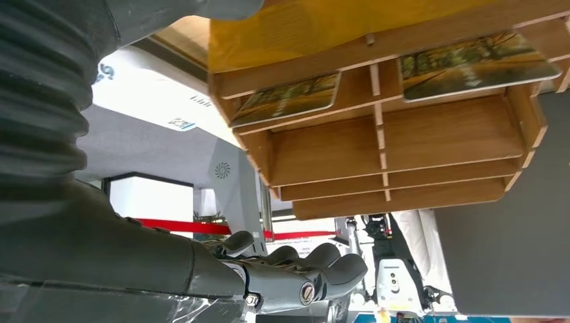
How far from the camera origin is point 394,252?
202.3 cm

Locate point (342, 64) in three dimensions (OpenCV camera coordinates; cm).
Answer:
(3.4, -5.9, 16.9)

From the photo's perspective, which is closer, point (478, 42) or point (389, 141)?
point (478, 42)

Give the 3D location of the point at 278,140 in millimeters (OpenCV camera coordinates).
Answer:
(-5, -24, 284)

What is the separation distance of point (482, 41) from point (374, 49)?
54 millimetres

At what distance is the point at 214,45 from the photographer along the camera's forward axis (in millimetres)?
201

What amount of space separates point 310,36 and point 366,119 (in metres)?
0.109

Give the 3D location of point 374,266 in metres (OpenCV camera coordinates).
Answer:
(0.666, 0.748, 2.139)

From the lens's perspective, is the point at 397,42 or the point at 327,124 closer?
the point at 397,42

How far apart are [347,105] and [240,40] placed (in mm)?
85

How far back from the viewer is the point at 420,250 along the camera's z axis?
2.974ft

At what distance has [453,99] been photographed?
243 mm

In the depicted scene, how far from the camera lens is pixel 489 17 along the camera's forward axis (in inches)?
5.88

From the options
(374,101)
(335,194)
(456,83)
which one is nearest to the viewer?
(456,83)

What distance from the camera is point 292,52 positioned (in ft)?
0.605

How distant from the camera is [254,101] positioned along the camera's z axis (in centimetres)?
17.5

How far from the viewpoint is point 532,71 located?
115 mm

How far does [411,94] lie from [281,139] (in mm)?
165

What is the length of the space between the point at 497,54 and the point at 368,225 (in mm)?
2170

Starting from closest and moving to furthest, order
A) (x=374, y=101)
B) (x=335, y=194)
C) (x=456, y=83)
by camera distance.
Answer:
1. (x=456, y=83)
2. (x=374, y=101)
3. (x=335, y=194)

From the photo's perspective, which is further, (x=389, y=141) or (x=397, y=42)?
(x=389, y=141)

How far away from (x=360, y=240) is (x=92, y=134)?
226.7cm

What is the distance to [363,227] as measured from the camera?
2.232 meters
